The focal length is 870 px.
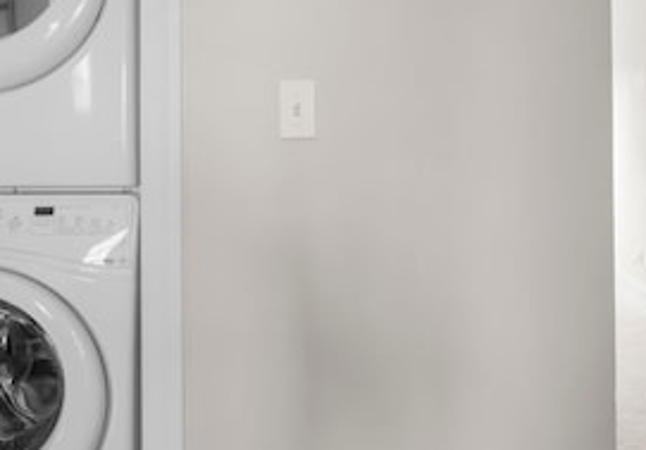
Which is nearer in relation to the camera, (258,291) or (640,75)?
(258,291)

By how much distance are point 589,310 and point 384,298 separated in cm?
41

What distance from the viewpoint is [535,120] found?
5.48ft

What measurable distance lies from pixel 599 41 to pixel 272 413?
38.7 inches

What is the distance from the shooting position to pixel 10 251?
2030 mm

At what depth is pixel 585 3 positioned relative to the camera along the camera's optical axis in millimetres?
1625

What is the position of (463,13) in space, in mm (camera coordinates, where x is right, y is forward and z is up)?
(279, 1678, 422)

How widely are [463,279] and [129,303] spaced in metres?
0.75

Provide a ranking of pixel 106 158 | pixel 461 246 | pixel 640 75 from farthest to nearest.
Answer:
pixel 640 75 → pixel 106 158 → pixel 461 246

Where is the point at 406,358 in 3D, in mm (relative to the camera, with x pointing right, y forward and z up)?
(171, 1748, -264)

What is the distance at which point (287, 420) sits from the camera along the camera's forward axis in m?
1.79

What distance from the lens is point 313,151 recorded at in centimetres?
175

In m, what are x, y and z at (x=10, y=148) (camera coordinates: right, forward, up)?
(-0.68, 2.06, 0.18)

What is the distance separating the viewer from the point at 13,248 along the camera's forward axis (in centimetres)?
203

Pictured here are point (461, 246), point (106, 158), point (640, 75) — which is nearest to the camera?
point (461, 246)

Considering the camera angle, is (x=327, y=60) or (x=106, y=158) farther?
(x=106, y=158)

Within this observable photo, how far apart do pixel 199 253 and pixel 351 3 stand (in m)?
0.58

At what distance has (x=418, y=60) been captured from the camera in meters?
1.70

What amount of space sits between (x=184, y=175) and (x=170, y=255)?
161 millimetres

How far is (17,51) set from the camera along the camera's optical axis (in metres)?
2.01

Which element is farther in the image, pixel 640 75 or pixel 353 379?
pixel 640 75

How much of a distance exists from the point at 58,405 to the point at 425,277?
99cm

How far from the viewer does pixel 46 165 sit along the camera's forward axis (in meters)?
2.05
